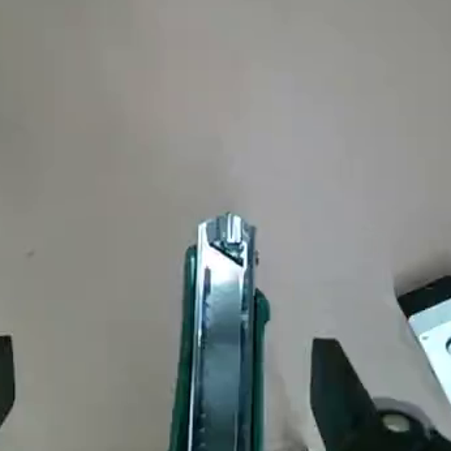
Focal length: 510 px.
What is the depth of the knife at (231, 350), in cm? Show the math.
Physical span ≈ 3.1 cm
Edge pixels: (181, 349), (263, 352)
Span in pixels = √((263 − 181)² + (352 − 349)²) = 82 px
Depth = focal length × physical span / span in pixels = 510 × 3.1 / 82 = 19.3 cm
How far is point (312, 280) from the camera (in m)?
0.58
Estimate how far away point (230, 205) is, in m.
0.54
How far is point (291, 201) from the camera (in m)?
0.54
